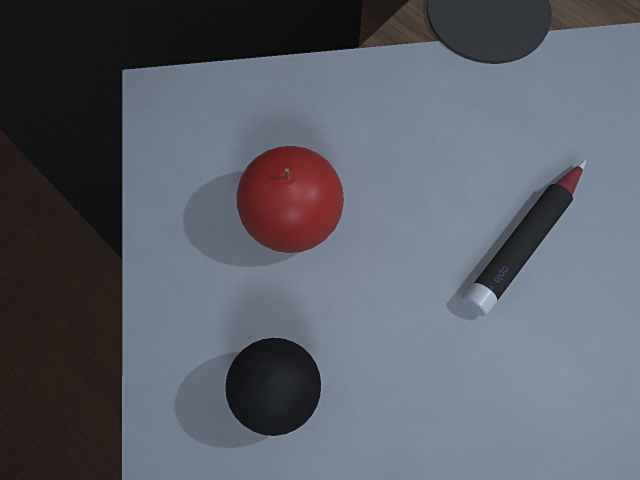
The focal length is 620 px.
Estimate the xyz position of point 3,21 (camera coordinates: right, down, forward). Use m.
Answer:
(-0.302, -0.208, 0.595)

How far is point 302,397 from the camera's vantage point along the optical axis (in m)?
0.349

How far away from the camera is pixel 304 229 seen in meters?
0.383

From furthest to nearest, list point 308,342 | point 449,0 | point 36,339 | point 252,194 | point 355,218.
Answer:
point 36,339
point 449,0
point 355,218
point 308,342
point 252,194

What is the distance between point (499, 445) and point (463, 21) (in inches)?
12.55

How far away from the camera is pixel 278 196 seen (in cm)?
37.6

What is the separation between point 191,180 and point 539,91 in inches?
10.65

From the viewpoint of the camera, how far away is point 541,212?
42.1cm

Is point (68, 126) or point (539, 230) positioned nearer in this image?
point (539, 230)

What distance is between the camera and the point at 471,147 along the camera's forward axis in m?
0.459

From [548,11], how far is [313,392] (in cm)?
35.6

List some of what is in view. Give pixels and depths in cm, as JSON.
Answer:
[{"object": "ball", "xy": [273, 386], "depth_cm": 34.3}]

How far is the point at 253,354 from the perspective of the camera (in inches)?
14.01

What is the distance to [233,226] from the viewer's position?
43.7cm

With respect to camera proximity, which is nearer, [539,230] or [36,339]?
[539,230]

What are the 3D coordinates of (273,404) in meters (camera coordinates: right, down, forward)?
(-0.026, 0.090, 0.343)

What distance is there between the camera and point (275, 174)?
380 mm

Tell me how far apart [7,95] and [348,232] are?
0.440 metres
